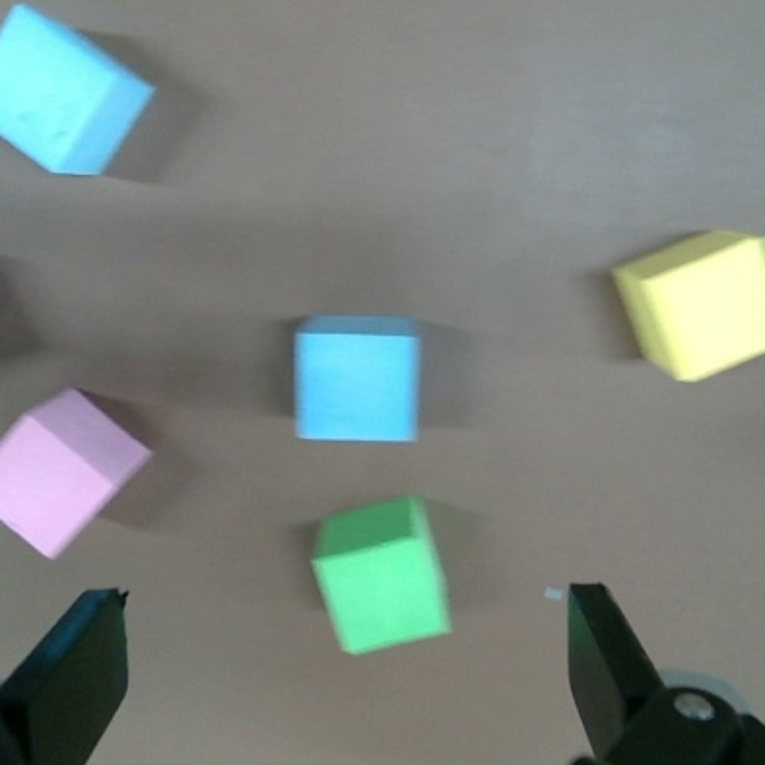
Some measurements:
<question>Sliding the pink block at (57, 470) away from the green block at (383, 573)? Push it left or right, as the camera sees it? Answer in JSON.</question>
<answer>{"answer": "left"}</answer>
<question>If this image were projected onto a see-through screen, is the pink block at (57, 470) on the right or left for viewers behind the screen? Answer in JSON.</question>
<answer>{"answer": "right"}</answer>
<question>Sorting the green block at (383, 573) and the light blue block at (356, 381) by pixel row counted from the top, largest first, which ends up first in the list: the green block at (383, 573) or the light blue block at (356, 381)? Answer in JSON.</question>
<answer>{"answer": "the green block"}</answer>
